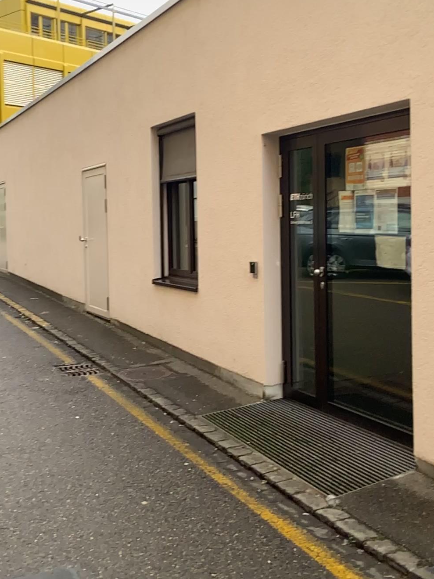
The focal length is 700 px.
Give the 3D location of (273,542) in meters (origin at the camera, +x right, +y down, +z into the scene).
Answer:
(0.27, 1.22, 3.48)

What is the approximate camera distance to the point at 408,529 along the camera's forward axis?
3.55m

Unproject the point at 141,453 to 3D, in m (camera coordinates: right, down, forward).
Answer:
(-0.49, 1.07, 4.66)

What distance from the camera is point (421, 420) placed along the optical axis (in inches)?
163

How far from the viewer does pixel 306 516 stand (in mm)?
3752

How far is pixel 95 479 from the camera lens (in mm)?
4203

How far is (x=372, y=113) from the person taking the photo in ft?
15.0

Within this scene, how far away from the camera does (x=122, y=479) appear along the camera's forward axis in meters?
4.22

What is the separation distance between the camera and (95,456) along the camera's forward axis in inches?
181

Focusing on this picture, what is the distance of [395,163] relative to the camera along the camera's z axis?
14.9ft

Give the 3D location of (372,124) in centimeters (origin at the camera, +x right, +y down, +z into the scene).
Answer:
(106, -112, 471)

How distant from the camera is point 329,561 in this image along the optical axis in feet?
10.8

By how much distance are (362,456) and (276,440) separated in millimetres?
640
